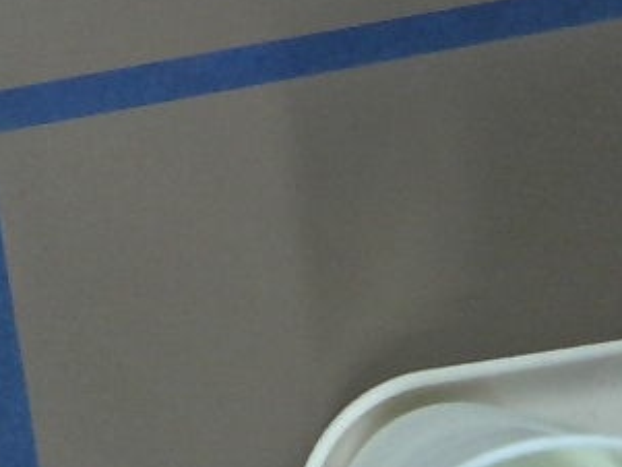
camera-to-pixel [567, 308] distance (inches): 9.3
measured depth of pixel [292, 275] (inches): 9.1
pixel [536, 151] camera depth (inches): 9.3
pixel [339, 298] depth estimate (inches): 9.1
pixel [480, 114] depth from viewpoint (inches): 9.2
pixel [606, 52] → pixel [339, 298] length (inches): 3.5
viewer distance to pixel [145, 337] (inches): 9.0
